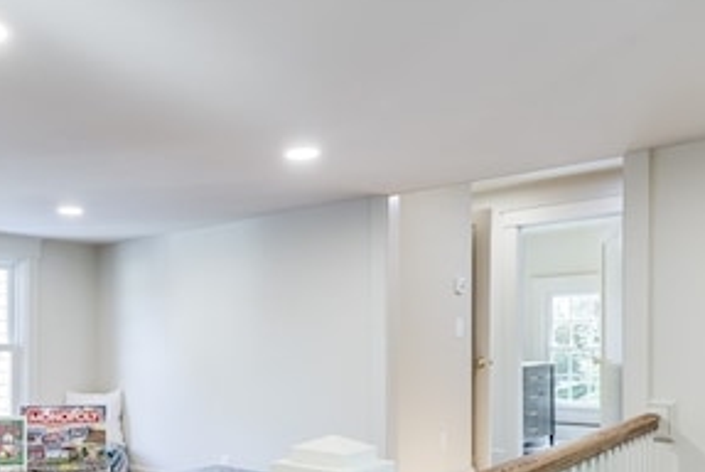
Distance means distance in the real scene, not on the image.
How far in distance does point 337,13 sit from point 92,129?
1278 millimetres

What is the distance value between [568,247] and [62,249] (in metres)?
5.26

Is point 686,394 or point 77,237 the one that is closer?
point 686,394

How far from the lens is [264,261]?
4689 millimetres

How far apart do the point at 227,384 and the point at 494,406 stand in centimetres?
214

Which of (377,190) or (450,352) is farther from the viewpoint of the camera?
(450,352)

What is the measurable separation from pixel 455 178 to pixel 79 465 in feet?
8.28

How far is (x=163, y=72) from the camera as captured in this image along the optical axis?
223 cm

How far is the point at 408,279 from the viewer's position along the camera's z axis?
477 centimetres

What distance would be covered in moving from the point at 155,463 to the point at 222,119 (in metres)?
3.39

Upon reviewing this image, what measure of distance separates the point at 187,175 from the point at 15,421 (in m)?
1.56

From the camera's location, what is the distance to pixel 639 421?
2.81 metres

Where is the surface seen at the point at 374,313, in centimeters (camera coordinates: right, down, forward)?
(11, 49, 417)

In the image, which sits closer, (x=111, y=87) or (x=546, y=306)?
(x=111, y=87)

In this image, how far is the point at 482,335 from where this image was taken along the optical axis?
5575 millimetres

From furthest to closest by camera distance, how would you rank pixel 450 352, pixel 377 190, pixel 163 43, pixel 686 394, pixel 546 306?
pixel 546 306 → pixel 450 352 → pixel 377 190 → pixel 686 394 → pixel 163 43

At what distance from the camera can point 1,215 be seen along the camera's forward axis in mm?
4223

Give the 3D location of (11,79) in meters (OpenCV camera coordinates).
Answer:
(-1.16, -0.53, 2.17)

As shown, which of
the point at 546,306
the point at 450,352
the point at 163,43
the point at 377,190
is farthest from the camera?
the point at 546,306

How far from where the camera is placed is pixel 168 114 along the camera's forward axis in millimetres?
2612

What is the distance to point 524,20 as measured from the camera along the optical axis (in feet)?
6.93

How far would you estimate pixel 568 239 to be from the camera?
307 inches

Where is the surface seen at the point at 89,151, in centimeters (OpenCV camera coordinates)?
(-123, -40, 300)
